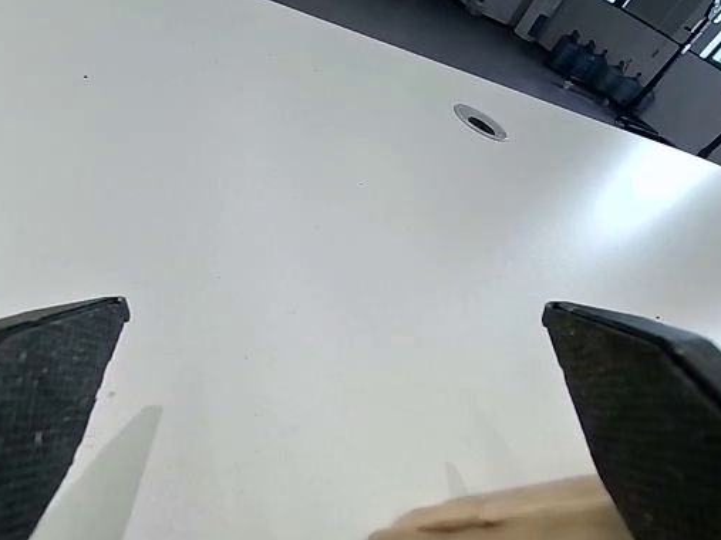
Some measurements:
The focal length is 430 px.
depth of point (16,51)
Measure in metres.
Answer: 0.203 m
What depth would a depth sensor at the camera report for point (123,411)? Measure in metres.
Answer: 0.117 m
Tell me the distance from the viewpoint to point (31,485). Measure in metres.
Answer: 0.063 m
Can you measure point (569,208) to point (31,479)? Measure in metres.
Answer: 0.405 m
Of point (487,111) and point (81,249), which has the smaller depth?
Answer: Point (81,249)
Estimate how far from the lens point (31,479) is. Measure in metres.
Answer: 0.063 m
